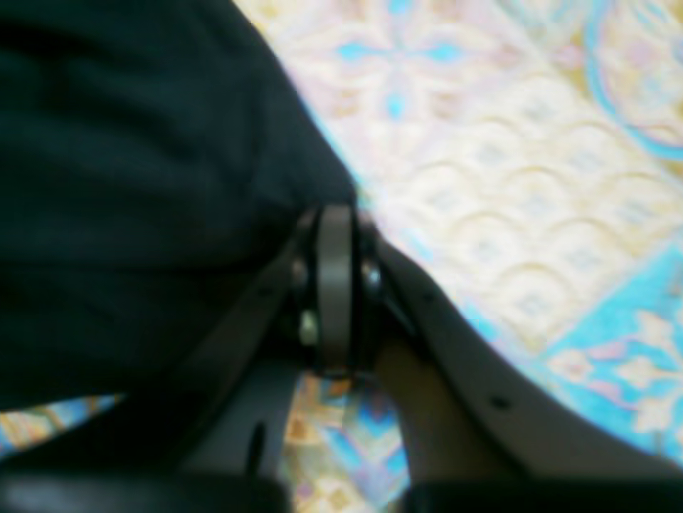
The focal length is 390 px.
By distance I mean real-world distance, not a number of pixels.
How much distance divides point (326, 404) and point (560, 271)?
112 millimetres

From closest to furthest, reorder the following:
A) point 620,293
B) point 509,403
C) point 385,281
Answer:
point 509,403
point 385,281
point 620,293

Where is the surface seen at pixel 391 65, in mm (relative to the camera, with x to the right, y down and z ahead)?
(22, -85, 173)

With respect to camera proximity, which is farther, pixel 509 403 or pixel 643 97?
pixel 643 97

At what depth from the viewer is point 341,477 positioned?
162mm

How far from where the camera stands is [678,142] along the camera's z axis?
6.21 inches

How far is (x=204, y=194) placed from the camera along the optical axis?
0.161 meters

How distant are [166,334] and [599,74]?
0.693 ft

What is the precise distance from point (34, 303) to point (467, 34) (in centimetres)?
21.9

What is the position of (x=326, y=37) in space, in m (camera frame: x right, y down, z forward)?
(-0.007, -0.100, 0.177)

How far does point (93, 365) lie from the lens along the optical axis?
6.28 inches

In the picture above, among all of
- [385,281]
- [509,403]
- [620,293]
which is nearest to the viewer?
[509,403]

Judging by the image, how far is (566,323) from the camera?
0.158 metres

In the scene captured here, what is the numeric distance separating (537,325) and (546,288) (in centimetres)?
1.6

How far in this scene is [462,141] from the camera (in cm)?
16.8

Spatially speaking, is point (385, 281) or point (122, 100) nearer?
point (385, 281)

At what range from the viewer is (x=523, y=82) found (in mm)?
166

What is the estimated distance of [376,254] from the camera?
3.73 inches

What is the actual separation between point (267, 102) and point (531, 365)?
153 millimetres

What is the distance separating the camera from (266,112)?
0.530 ft

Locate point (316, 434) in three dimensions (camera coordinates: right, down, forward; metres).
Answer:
(-0.011, 0.075, 0.164)

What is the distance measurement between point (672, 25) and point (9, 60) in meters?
0.282
